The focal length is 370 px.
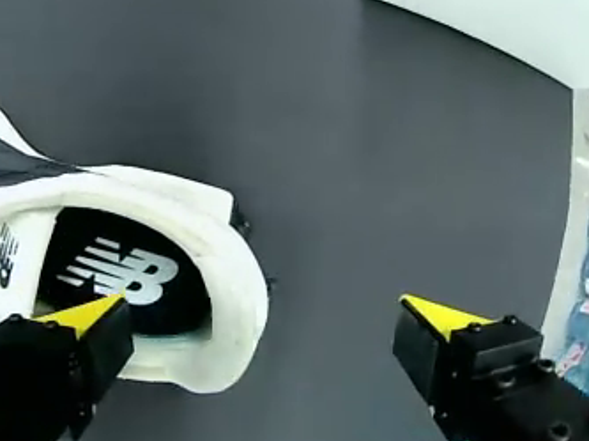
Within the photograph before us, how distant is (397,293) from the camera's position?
0.274 meters

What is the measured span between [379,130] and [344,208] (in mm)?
59

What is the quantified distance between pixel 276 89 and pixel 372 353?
0.208 m

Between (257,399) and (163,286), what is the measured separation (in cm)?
13.2

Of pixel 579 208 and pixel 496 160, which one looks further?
pixel 579 208

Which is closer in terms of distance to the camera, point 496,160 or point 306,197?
point 306,197

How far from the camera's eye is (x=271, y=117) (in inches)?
8.67

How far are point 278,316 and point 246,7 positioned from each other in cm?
20.1

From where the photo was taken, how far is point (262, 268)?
0.770 ft

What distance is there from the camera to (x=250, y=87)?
8.36 inches

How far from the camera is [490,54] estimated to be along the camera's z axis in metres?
0.274

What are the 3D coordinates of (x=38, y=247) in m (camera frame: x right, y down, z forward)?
(-0.089, 0.013, 0.108)

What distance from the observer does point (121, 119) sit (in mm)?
190

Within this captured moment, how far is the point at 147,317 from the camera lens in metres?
0.167

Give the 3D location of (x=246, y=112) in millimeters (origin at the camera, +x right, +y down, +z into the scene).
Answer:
(-28, -64, 214)

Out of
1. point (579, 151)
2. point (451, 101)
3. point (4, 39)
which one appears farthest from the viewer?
point (579, 151)

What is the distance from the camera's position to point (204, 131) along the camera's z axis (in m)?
0.208

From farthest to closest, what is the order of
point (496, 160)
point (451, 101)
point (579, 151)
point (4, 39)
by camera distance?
1. point (579, 151)
2. point (496, 160)
3. point (451, 101)
4. point (4, 39)

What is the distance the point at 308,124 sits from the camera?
0.750ft

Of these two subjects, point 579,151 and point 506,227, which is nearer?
point 506,227

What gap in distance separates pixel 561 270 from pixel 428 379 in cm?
39.8

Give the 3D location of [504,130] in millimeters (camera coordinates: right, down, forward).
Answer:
(192, -74, 291)

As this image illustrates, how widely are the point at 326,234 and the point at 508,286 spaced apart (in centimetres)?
21.6
